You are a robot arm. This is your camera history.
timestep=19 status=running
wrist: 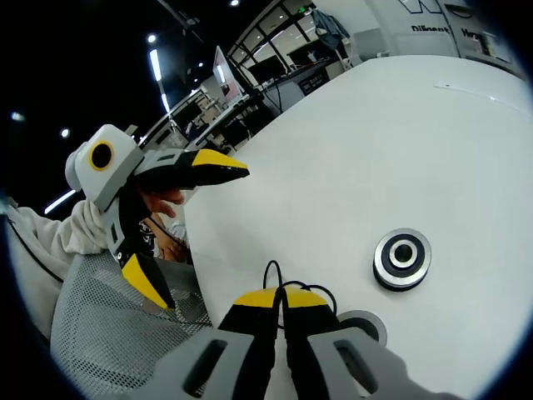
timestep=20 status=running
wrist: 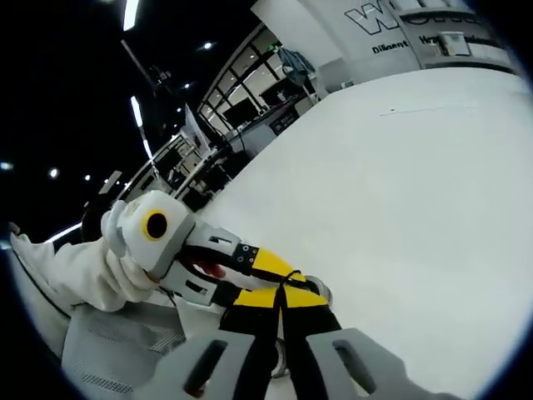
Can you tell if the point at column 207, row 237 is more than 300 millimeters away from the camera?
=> No
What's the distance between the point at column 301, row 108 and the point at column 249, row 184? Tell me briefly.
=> The distance is about 2116 millimeters.
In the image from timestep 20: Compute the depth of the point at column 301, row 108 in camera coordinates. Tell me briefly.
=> Somewhere near 2121 millimeters.
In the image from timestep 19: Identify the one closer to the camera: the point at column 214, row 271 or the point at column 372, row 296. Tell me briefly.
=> The point at column 372, row 296.
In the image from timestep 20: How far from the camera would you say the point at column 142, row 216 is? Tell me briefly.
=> Roughly 115 millimeters from the viewpoint.
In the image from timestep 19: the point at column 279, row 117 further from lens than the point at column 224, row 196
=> Yes
